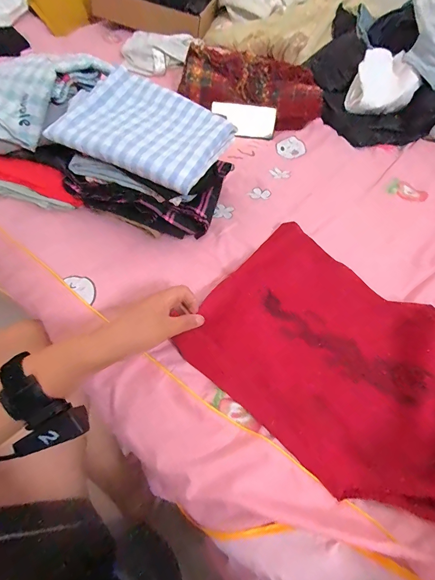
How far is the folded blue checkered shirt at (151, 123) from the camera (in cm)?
48.5
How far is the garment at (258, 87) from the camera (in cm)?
76.9
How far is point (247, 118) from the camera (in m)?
0.738
